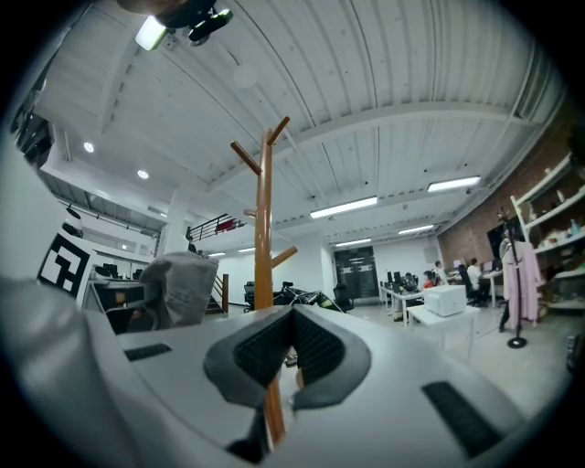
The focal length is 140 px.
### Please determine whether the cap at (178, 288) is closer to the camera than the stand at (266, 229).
yep

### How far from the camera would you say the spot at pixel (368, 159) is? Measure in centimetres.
169.9 cm

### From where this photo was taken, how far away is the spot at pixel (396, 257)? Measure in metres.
4.401 m

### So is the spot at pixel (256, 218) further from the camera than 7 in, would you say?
yep

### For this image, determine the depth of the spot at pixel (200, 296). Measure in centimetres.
17.4 cm

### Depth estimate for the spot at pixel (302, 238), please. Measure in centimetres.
443.9 cm

